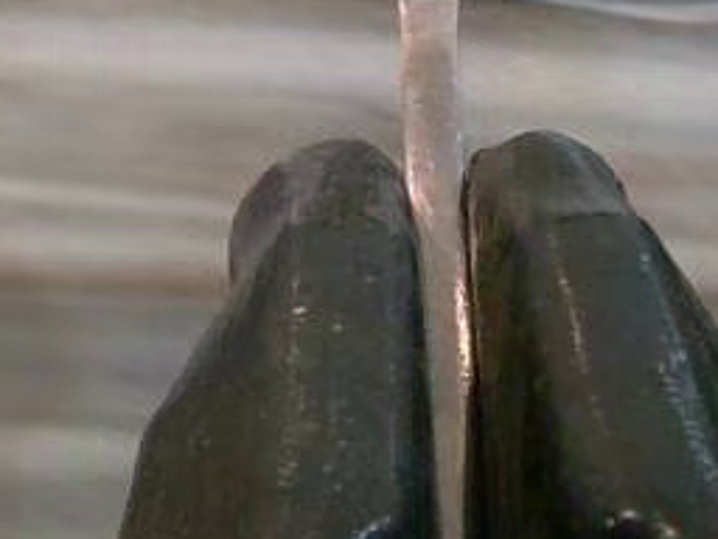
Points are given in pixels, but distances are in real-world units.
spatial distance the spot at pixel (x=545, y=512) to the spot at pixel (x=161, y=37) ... 264 millimeters
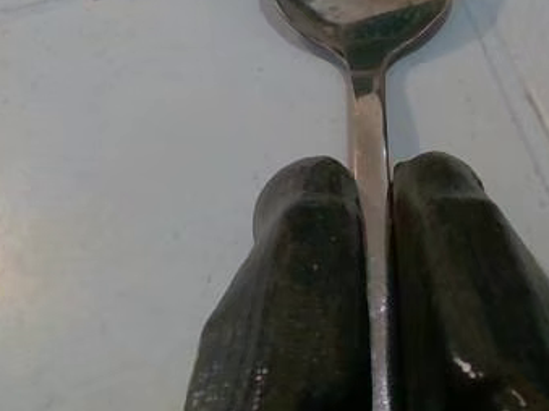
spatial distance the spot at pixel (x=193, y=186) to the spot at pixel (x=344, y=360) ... 63 millimeters
